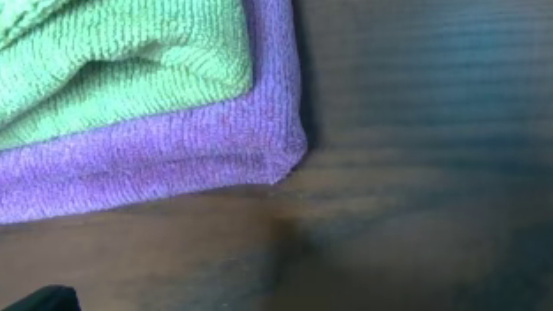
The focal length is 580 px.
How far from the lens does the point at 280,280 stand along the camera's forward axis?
17.9 centimetres

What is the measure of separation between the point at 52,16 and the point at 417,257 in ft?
0.395

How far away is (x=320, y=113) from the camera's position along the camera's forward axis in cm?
19.8

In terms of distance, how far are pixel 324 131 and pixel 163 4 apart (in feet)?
0.232

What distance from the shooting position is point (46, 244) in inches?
7.93

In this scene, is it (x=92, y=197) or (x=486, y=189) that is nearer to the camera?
(x=486, y=189)

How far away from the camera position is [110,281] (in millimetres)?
191

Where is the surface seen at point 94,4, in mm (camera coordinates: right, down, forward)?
(-45, -38, 147)

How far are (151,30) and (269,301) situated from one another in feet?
0.283

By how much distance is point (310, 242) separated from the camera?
0.181 meters

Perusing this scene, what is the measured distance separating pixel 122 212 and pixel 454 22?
13.3cm

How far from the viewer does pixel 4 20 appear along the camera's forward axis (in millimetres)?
141

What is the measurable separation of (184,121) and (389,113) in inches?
2.69

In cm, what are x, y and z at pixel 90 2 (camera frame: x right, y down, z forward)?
(-4.6, -3.9, 14.7)

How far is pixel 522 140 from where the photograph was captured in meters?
0.178

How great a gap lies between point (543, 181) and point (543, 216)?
1.1 cm

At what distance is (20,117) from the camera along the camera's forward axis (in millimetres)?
169

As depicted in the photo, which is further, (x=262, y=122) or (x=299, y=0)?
(x=299, y=0)

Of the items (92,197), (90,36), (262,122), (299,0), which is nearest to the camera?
(90,36)

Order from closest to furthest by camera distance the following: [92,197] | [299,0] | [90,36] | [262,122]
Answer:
[90,36] → [262,122] → [92,197] → [299,0]

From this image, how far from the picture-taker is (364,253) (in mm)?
176

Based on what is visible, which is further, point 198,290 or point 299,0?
point 299,0

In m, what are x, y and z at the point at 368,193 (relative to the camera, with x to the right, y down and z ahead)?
(0.030, 0.012, 0.183)
